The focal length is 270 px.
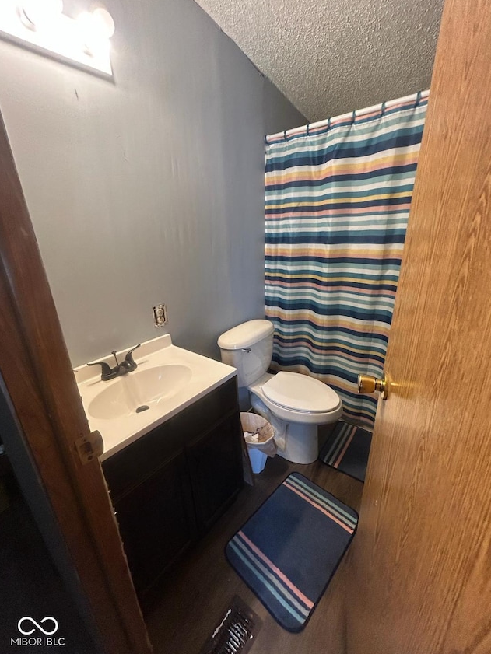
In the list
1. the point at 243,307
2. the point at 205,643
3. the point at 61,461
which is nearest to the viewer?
the point at 61,461

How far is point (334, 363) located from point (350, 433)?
20.3 inches

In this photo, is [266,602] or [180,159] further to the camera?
[180,159]

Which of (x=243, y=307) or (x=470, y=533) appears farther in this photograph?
(x=243, y=307)

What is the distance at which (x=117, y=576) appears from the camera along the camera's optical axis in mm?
650

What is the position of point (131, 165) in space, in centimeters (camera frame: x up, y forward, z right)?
(68, 115, -48)

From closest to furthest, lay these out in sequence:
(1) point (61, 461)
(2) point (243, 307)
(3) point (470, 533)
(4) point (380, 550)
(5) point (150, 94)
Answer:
1. (3) point (470, 533)
2. (1) point (61, 461)
3. (4) point (380, 550)
4. (5) point (150, 94)
5. (2) point (243, 307)

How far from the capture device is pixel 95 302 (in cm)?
114

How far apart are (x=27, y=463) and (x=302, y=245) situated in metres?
1.70

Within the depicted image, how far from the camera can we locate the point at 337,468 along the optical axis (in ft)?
5.45

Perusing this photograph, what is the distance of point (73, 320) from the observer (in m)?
1.08

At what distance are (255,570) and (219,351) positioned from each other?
1068mm

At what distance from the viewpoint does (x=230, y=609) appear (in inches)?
42.1

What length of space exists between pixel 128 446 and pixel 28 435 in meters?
0.47

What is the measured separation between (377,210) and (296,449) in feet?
4.79

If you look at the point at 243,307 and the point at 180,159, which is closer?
the point at 180,159

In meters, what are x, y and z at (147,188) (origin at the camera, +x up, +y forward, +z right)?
(0.62, 1.22, -0.44)

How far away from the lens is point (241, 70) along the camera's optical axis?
1.47 meters

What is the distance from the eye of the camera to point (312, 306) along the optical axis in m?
1.88

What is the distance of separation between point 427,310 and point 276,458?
154cm

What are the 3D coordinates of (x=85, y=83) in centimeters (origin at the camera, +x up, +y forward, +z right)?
(87, 98, -57)

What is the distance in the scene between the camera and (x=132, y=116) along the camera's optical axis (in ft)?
3.66

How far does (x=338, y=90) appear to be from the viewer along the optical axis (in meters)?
1.65
